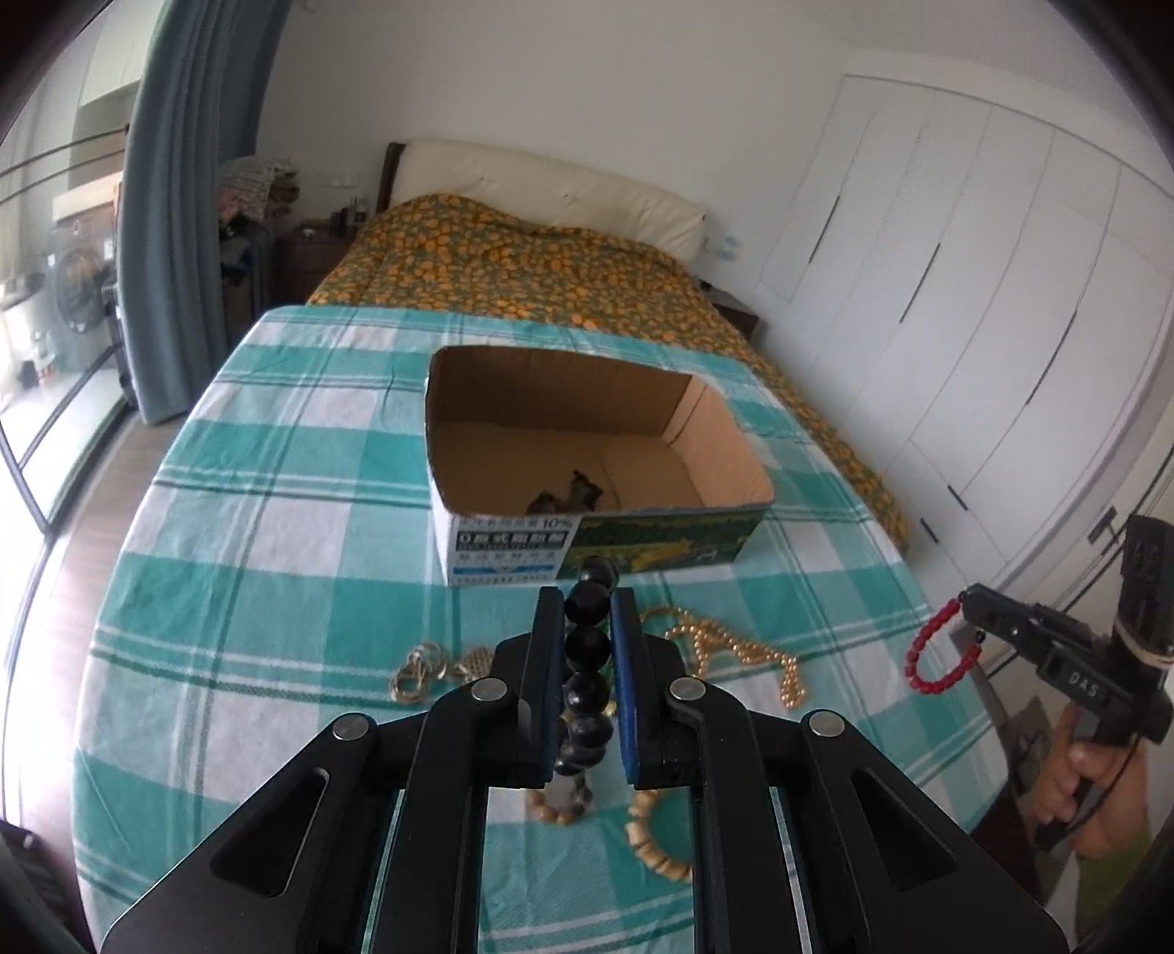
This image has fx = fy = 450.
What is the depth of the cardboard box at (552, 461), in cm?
43.5
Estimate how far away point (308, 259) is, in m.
1.76
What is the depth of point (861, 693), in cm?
34.3
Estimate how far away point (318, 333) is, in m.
0.53
